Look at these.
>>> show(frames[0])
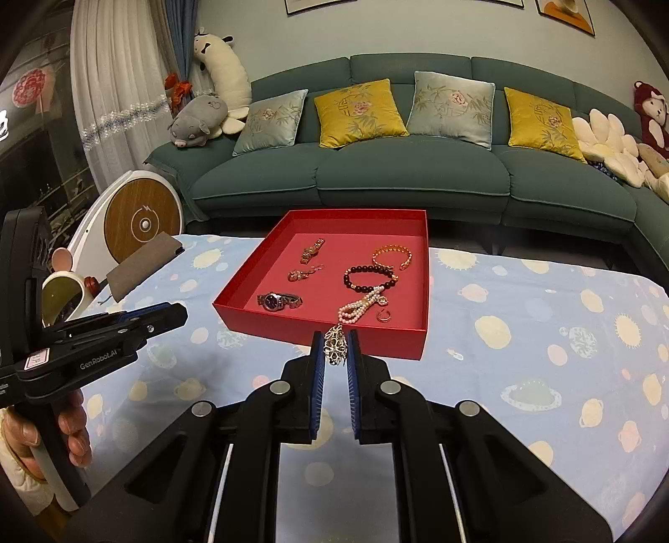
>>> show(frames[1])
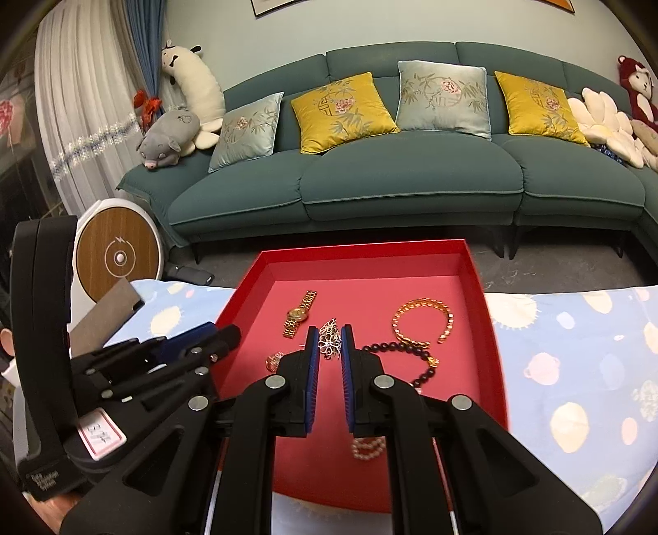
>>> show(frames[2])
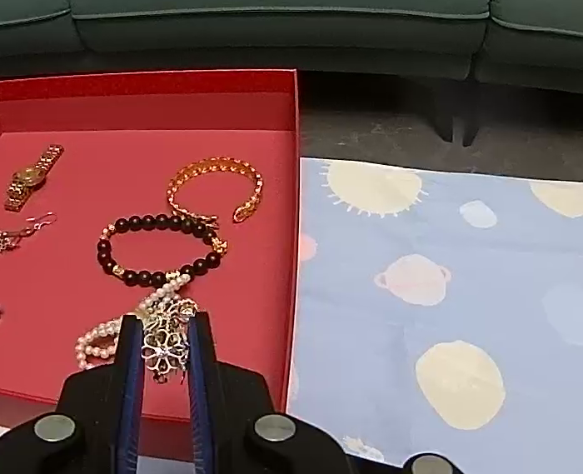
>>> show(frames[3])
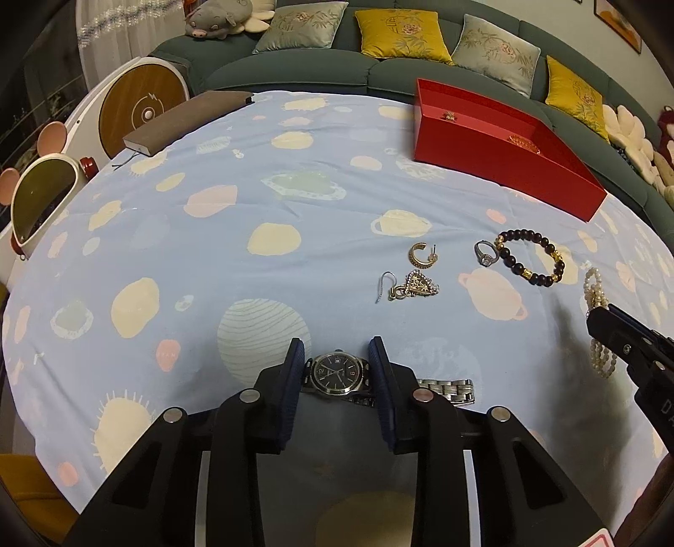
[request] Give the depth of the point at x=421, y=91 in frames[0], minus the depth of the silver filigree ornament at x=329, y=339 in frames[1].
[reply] 734 mm
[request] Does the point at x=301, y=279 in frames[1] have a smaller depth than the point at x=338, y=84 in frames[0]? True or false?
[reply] True
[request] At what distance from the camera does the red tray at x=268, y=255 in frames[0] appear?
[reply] 387 mm
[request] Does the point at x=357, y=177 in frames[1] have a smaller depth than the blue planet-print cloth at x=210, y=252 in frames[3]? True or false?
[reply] False
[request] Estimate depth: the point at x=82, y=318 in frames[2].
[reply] 243 mm
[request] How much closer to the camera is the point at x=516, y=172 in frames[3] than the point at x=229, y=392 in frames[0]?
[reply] 40 mm
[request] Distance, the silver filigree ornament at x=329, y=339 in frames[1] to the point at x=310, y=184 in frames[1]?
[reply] 611 mm
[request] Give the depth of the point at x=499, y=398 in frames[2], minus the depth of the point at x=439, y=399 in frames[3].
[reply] 145 mm
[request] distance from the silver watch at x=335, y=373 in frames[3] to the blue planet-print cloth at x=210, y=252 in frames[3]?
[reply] 111 mm
